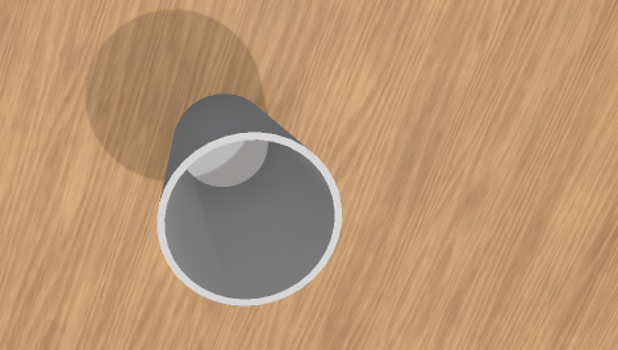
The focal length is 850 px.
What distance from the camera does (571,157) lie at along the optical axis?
1.586 ft

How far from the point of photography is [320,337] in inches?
19.30

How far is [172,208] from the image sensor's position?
0.369 m

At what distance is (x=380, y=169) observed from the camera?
46.4cm

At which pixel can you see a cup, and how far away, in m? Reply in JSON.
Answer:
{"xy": [245, 205], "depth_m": 0.424}

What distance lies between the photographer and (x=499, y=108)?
0.466 m

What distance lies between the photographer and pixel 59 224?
1.440ft
